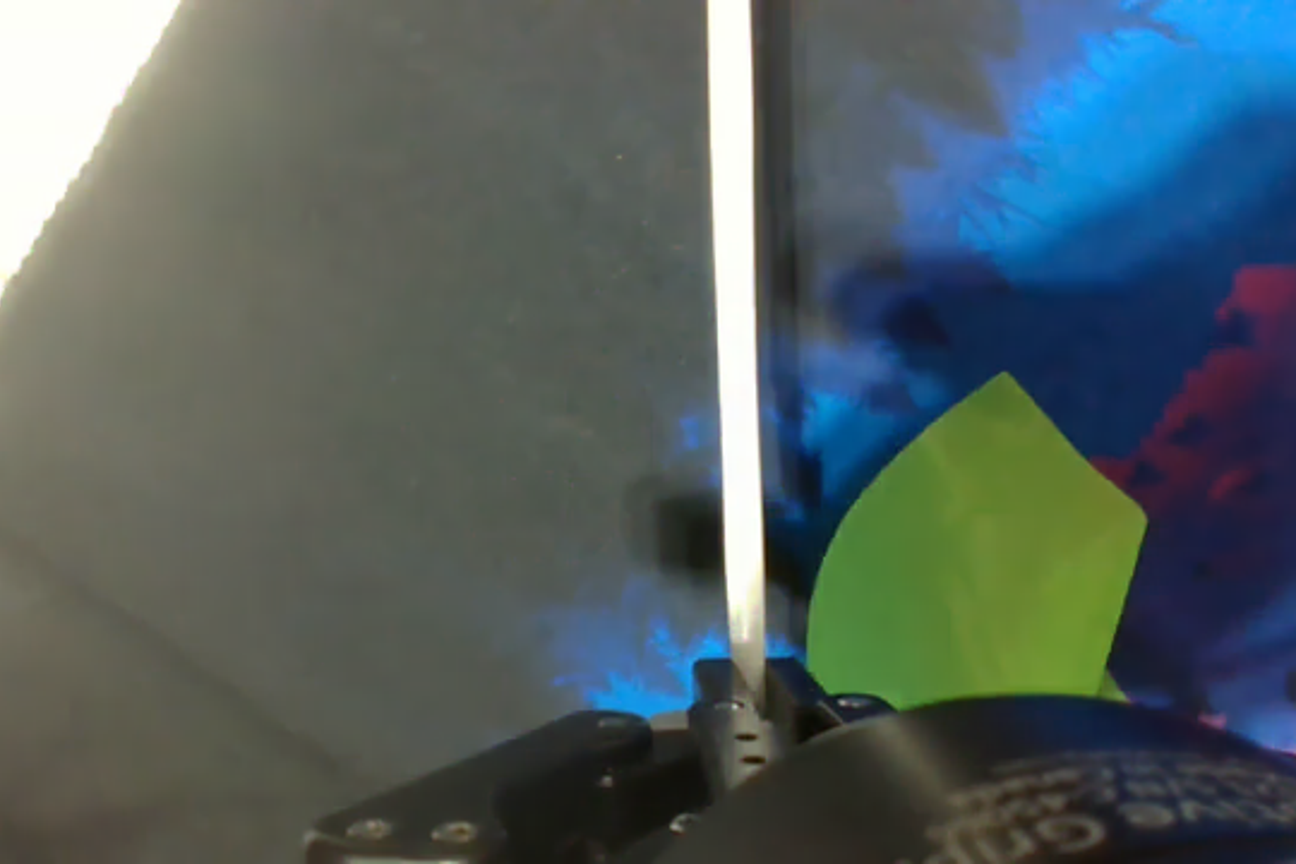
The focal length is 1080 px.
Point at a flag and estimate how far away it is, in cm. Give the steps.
Location: (980, 565)
Edge pixels: (842, 525), (1134, 567)
Span in pixels = √((1134 − 842)² + (567 − 525)²) = 295 px
Actual span ≈ 10.0 cm
Distance from the camera = focal length × actual span / span in pixels = 1080 × 10.0 / 295 = 36.6 cm
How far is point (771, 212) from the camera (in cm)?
36.0
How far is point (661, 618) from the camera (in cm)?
38.7
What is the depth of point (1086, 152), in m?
0.348
